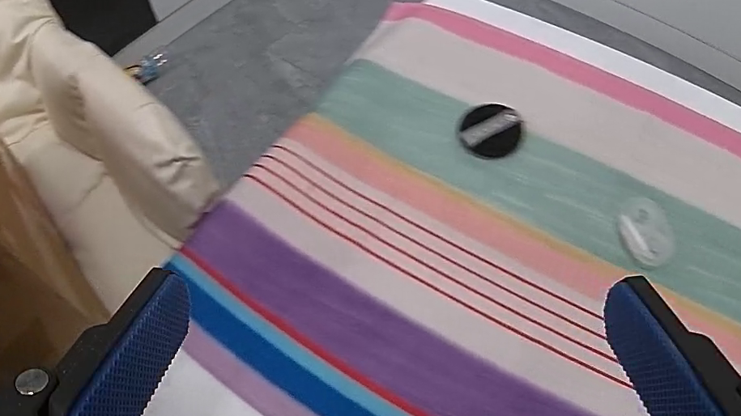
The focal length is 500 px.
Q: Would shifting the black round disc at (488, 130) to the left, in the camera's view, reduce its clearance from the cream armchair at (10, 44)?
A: Yes
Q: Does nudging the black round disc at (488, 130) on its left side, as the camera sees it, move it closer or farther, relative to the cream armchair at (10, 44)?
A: Farther
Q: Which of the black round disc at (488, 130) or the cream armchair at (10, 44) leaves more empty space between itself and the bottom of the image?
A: The cream armchair
